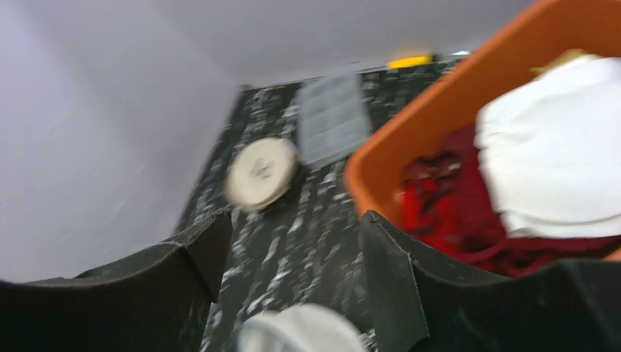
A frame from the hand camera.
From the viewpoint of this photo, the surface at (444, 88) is 42 centimeters away.
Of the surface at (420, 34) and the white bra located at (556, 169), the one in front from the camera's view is the white bra located at (556, 169).
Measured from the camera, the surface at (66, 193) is 65 centimeters away.
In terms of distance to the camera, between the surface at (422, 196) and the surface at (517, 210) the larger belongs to the surface at (422, 196).
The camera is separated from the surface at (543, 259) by 30 centimeters.
